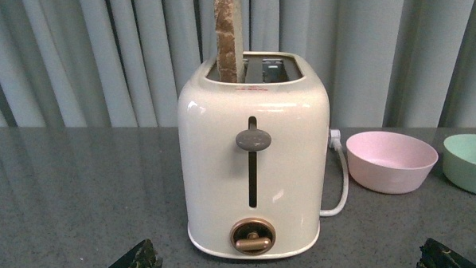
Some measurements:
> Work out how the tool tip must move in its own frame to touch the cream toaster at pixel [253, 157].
0.9 cm left; 3.5 cm down; 13.2 cm forward
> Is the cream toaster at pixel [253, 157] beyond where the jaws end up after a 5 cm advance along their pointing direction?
yep
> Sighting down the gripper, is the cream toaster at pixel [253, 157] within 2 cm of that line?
nope
